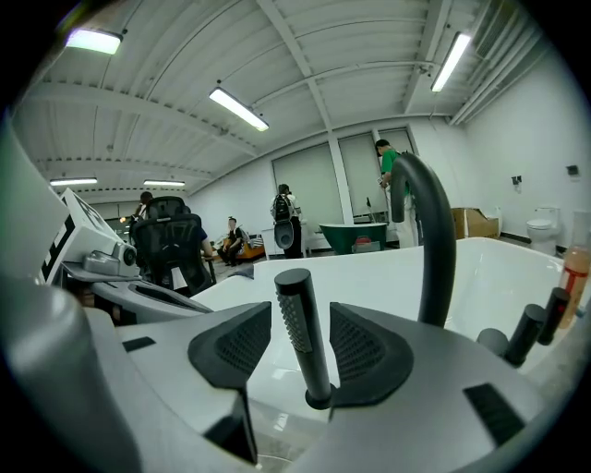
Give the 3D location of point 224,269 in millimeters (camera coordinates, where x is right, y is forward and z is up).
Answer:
(-1761, 3120, -837)

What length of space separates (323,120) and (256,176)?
2.261 m

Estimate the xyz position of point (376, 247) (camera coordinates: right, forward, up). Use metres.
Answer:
(0.959, 1.554, -0.147)

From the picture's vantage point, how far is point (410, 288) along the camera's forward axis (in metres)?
0.614

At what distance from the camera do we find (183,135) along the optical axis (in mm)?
1945

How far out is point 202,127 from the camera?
183.0 centimetres

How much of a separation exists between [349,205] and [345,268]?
8.095 ft

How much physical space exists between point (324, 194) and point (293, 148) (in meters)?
1.442

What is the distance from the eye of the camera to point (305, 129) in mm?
2777

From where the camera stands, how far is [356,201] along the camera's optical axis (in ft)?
9.761

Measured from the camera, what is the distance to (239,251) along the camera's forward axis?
10.997 feet

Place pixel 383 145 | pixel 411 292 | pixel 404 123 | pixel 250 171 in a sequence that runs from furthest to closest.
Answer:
pixel 250 171 → pixel 404 123 → pixel 383 145 → pixel 411 292

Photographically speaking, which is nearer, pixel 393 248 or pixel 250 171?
pixel 393 248

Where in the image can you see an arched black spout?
(431, 230)

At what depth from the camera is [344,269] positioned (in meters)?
0.768

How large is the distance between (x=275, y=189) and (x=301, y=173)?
805 mm

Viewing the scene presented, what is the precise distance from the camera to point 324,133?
2836 mm
